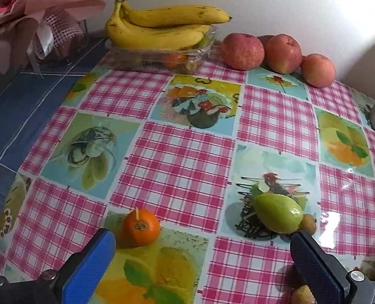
1. What is the distance between the camera and the loose orange at pixel 141,227?
180mm.
2. What depth does the camera see the surface at 35,170 at?
244mm.
3. depth from camera for the surface at 300,168
248mm.
4. What depth would a depth sensor at the camera report for the surface at 247,180?
240mm.
5. For the surface at 153,192 and the surface at 190,298, whose distance to the camera is larger?
The surface at 153,192.
6. Which one is more in the foreground, the surface at 81,71 or the surface at 164,161?
The surface at 164,161.
